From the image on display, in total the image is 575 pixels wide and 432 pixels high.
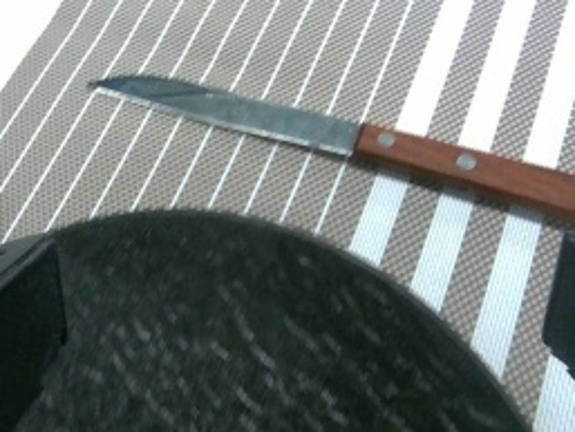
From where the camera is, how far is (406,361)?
130mm

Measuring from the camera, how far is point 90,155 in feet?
0.584

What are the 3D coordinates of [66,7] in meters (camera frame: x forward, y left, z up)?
(0.204, 0.096, 0.090)

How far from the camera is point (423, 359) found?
0.130 meters

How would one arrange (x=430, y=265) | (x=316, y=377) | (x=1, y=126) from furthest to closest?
(x=1, y=126) → (x=430, y=265) → (x=316, y=377)

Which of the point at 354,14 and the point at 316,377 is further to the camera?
the point at 354,14

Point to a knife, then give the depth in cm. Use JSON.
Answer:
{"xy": [388, 153], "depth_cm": 16.5}

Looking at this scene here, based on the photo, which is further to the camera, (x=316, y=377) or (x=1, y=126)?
(x=1, y=126)

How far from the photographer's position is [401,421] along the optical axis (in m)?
0.126

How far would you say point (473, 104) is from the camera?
18.3 centimetres

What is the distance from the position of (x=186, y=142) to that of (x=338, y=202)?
6.0cm

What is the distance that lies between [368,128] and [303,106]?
0.029m

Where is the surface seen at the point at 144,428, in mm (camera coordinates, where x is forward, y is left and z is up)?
(128, 39, -58)

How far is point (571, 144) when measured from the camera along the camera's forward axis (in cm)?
17.7

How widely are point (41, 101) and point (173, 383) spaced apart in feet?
0.413

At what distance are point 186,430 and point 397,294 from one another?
68mm

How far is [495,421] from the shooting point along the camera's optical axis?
12.4cm

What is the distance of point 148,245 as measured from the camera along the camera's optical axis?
0.466 feet
